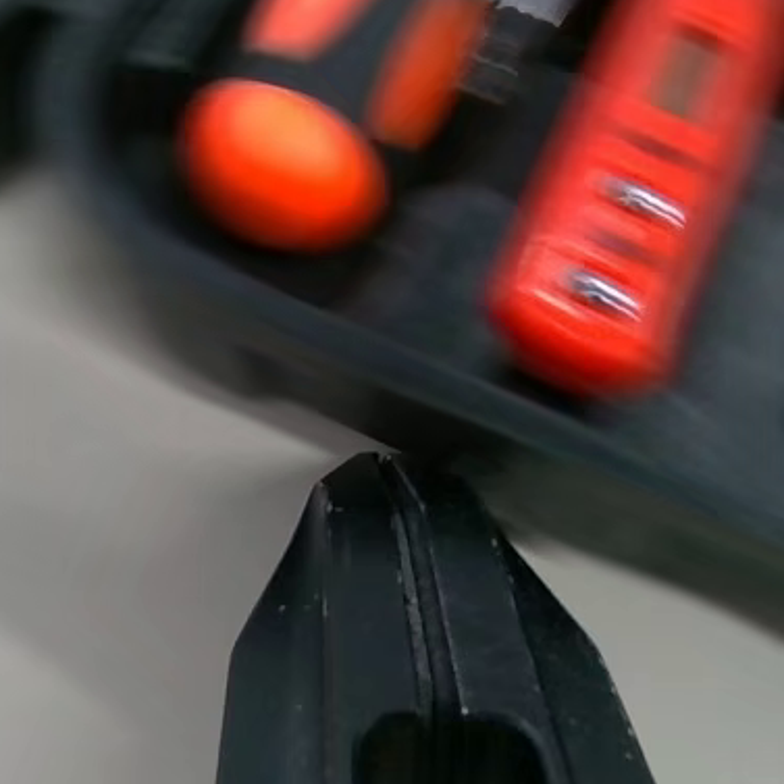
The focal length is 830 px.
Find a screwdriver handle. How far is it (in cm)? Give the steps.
Position in the image: (277, 157)
Edge pixels: (253, 15), (434, 132)
Size in the image = √((434 - 253)² + (132 - 15)²) = 216 px
Actual size ≈ 2.6 cm
Distance = focal length × actual size / size in the image = 830 × 2.6 / 216 = 10.0 cm
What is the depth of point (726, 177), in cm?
9.3
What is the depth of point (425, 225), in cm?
9.8
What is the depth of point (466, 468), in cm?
8.9
